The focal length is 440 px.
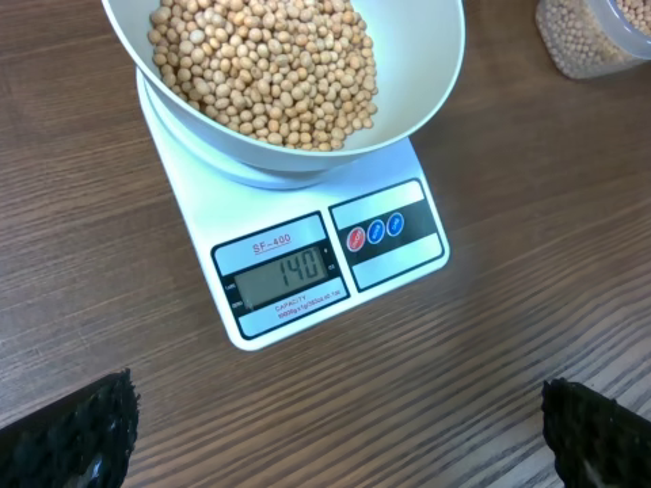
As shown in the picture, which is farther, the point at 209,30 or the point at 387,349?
the point at 387,349

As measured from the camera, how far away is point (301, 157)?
0.187m

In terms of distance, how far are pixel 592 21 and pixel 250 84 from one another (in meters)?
0.272

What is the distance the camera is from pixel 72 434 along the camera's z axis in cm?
7.5

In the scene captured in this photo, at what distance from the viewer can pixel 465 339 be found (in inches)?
11.73

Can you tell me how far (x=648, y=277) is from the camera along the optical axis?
0.355m

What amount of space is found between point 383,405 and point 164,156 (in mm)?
197

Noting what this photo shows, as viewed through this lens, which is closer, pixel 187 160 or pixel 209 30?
pixel 209 30

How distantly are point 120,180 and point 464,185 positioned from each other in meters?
0.231

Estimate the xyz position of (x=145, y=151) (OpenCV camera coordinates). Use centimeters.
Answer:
(-10.7, -5.5, 26.9)

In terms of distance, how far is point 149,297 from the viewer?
253mm

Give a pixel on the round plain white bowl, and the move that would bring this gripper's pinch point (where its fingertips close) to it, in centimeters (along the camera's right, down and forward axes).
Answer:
[438,82], offset (5.2, -11.5, 12.2)

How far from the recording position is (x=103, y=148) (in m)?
0.263

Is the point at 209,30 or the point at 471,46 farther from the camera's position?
the point at 471,46

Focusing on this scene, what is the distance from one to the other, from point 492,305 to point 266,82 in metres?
0.213

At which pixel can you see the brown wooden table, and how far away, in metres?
(621,244), 0.354 metres

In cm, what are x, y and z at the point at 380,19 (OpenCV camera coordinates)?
(3.4, -13.8, 26.8)

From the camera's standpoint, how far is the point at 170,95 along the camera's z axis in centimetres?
17.1

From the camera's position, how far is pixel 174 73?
22.6 centimetres
